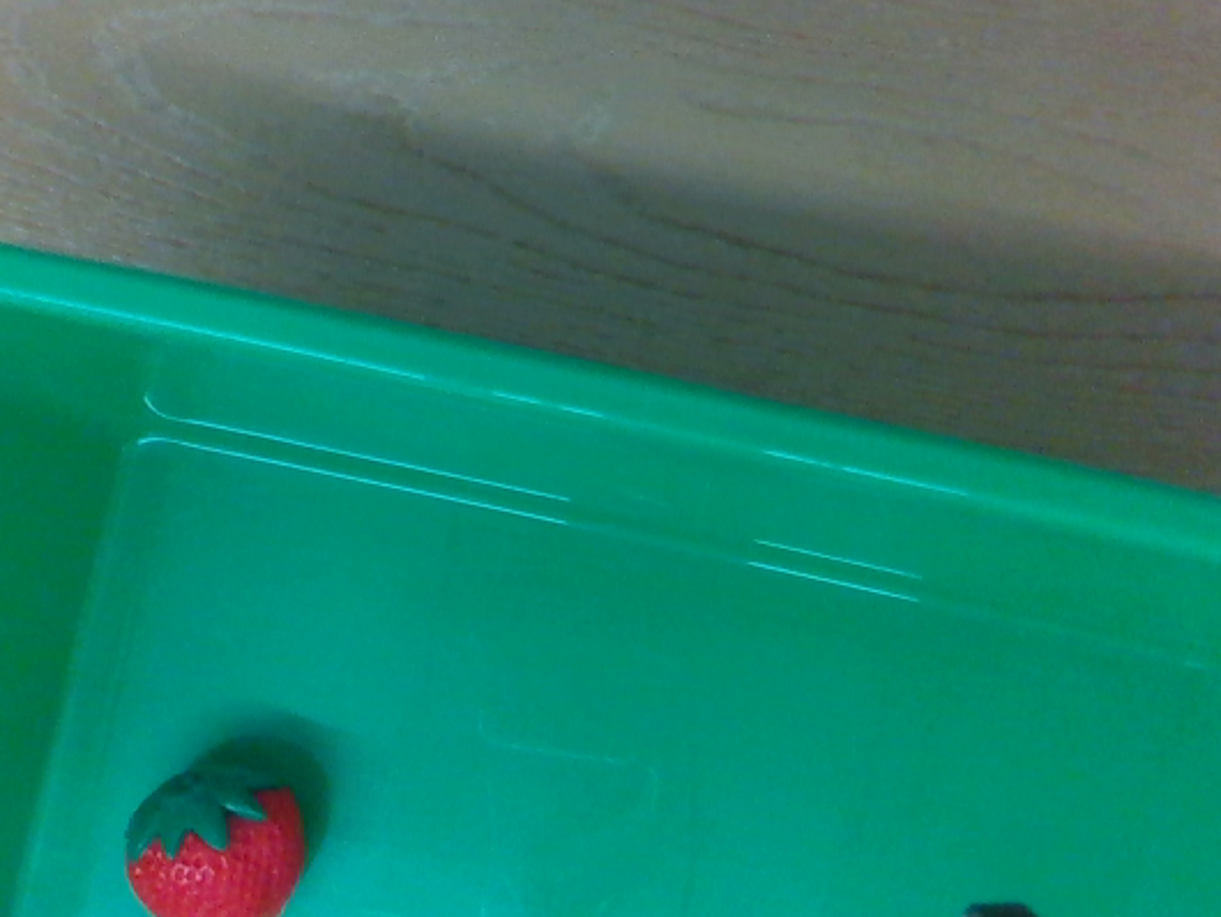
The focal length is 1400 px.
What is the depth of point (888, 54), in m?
0.401
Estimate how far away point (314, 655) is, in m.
0.399
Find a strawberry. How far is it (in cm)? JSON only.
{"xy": [215, 839], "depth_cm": 35.6}
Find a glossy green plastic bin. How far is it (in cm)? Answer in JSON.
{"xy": [639, 673], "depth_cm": 39.5}
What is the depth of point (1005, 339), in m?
0.398
